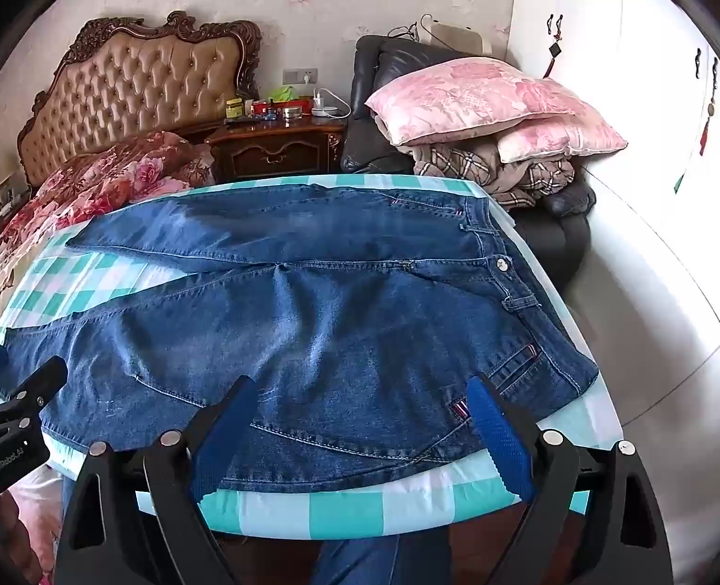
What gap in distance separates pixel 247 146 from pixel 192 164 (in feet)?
0.896

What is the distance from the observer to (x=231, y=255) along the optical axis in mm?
328

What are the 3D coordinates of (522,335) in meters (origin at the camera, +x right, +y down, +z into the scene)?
(0.169, 0.044, 0.265)

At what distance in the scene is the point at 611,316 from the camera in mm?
707

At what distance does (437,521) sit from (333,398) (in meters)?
0.135

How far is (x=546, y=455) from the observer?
0.185 feet

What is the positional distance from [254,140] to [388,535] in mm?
1204

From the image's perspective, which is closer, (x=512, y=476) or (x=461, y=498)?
(x=512, y=476)

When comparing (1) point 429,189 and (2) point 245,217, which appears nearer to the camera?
(2) point 245,217

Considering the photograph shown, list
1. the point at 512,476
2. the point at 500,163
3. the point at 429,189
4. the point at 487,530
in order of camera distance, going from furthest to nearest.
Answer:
the point at 500,163, the point at 429,189, the point at 487,530, the point at 512,476

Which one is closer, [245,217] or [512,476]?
[512,476]

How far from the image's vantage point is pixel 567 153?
644 millimetres

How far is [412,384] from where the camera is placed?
0.765 feet

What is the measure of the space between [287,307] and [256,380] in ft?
0.281

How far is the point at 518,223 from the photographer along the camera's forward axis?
0.752 m

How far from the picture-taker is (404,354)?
25.4cm

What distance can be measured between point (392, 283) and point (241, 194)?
0.350 metres

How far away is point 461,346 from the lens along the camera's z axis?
260 millimetres

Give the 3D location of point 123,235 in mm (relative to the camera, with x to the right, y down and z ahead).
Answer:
(-461, -116, 413)

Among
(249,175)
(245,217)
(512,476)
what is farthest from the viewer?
(249,175)

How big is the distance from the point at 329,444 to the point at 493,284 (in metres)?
0.248

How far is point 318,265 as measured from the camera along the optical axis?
32.6 centimetres

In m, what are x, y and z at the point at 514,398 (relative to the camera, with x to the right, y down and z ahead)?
(0.142, 0.097, 0.225)
